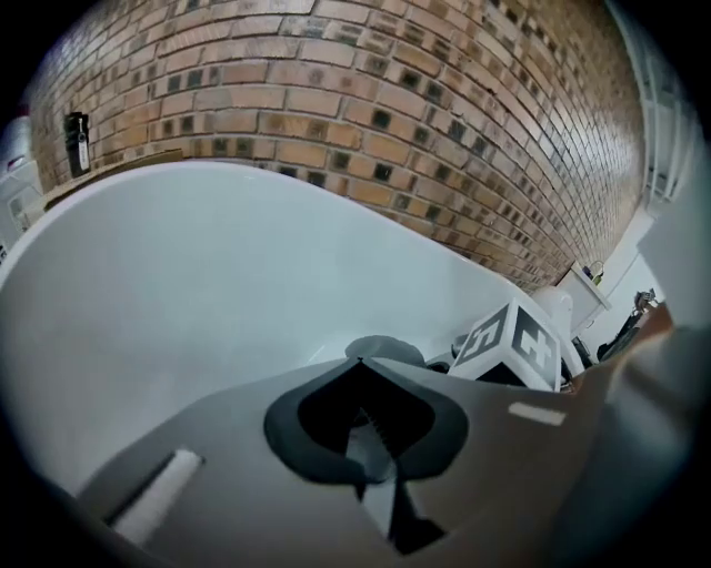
What's the depth of the point at x=312, y=385 in this frame in centimetres? Round it.
Answer:
7 cm
camera to the point at x=448, y=389 distance pls
Answer in centimetres. Round it.
Answer:
6 cm
Quick one: the point at x=282, y=406 or the point at x=403, y=371, which is farther out from the camera?
Answer:
The point at x=403, y=371
From the point at x=312, y=385, how far is the point at x=403, y=371 in centimetres? Round it.
Answer:
5 cm
